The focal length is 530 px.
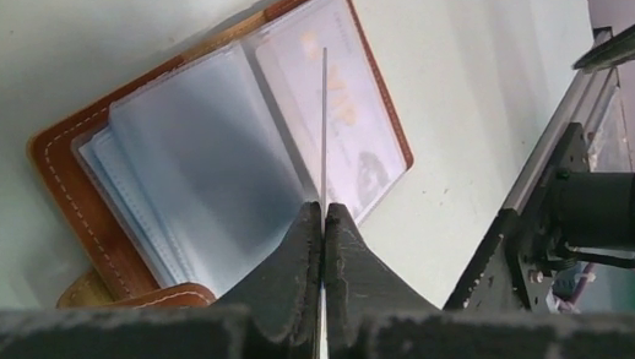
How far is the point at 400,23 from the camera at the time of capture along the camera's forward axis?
0.276 m

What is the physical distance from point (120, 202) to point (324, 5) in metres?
0.117

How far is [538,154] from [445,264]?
172 millimetres

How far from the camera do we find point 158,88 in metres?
0.159

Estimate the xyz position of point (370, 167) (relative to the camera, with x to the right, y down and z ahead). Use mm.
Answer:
(24, -6, 237)

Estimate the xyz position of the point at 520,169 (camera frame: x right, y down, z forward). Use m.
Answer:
(0.157, -0.008, 0.403)

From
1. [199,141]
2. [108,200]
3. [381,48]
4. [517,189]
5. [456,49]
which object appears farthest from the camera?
[517,189]

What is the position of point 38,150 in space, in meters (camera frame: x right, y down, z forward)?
(-0.073, -0.008, 0.139)

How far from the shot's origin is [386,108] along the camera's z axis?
0.250 metres

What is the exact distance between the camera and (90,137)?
0.146m

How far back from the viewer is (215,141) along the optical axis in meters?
0.175

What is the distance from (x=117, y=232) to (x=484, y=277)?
0.260 meters

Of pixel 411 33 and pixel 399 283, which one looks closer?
pixel 399 283

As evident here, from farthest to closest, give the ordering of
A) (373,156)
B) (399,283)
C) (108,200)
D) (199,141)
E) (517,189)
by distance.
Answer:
(517,189)
(373,156)
(199,141)
(108,200)
(399,283)

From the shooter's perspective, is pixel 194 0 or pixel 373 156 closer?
pixel 194 0

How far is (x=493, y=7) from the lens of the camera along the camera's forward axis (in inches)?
14.47

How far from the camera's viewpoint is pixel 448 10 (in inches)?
12.40

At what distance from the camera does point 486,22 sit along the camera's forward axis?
1.174 feet

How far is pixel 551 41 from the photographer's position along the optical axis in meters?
0.463

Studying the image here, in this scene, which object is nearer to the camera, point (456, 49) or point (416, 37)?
point (416, 37)

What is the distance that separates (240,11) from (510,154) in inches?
10.40

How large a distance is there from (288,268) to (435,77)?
9.25 inches

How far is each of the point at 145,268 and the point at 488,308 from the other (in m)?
0.260
